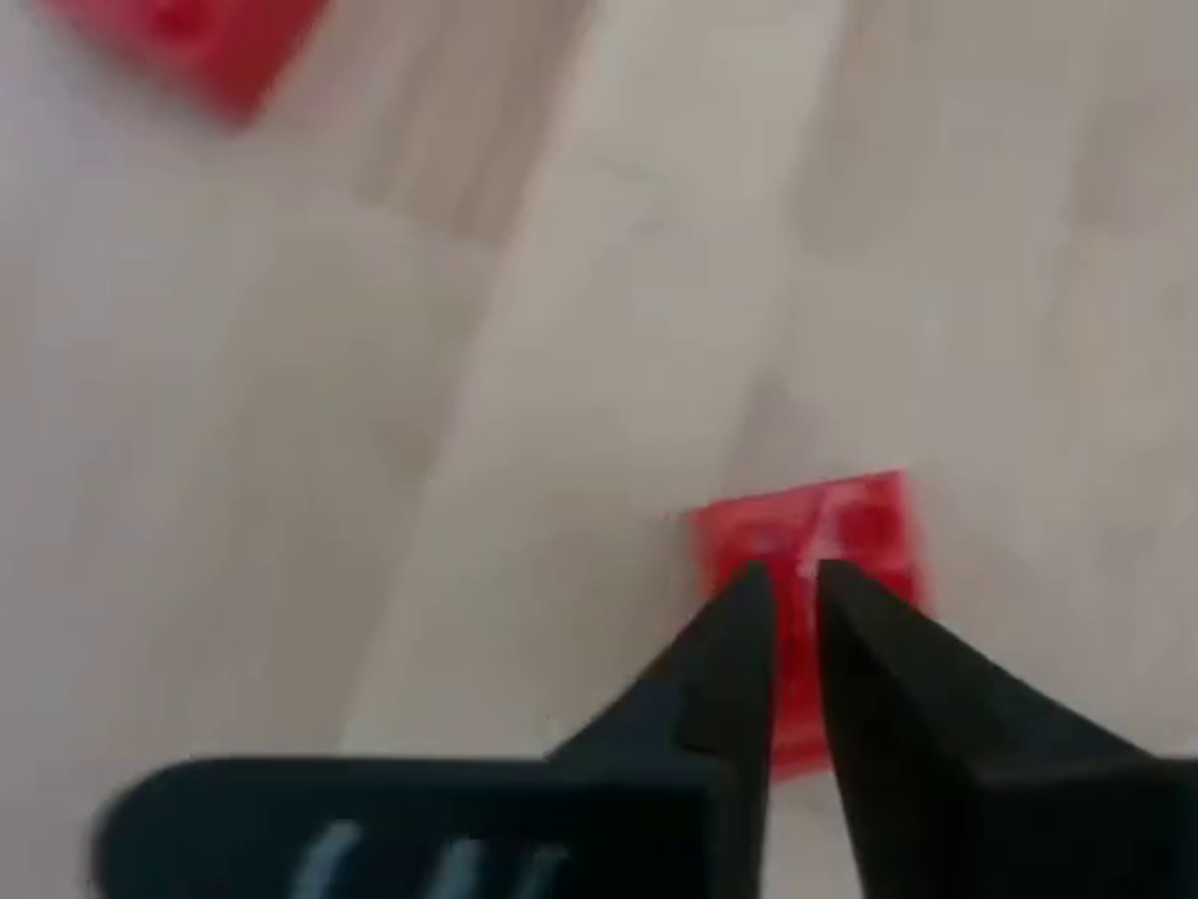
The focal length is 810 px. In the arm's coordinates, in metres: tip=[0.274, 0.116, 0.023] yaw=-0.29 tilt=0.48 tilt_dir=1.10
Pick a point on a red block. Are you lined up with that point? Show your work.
Red block: at (844, 520)
Where the gripper would land: (766, 586)
Gap right in the image ~ 0.009 m
Gap up in the image ~ 0.010 m
Image right, in the arm's axes = (cos(yaw), sin(yaw)) = (cos(-0.29), sin(-0.29)) = (0.958, -0.286)
Image up, in the arm's axes = (-sin(yaw), cos(yaw)) = (0.286, 0.958)
Move = gap right * image right + gap up * image up = 0.009 * (0.958, -0.286) + 0.010 * (0.286, 0.958) = (0.011, 0.007) m
Target = tip + move = (0.274, 0.116) + (0.011, 0.007) = (0.285, 0.123) m
Distance to move = sqrt(0.011**2 + 0.007**2) = 0.013 m
Lined up (within 0.02 m)? 0.013 < 0.02, so yes
